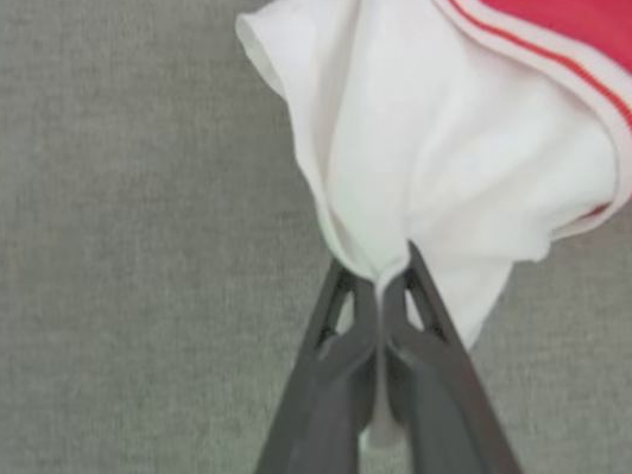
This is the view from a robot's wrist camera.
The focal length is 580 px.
Operator: Find the depth of the spot at <606, 427>.
A. 102 millimeters
B. 35 millimeters
C. 60 millimeters
D. 174 millimeters
Robot: D
Operator: Is it more than 90 millimeters from the camera to the spot at <101, 223>?
A. Yes
B. No
Robot: A
Operator: Compute the depth of the spot at <21, 465> in camera coordinates.
A. 79 millimeters
B. 118 millimeters
C. 175 millimeters
D. 54 millimeters
Robot: C
Operator: camera to the spot at <138, 109> distance pls
A. 296 millimeters
B. 186 millimeters
Robot: B
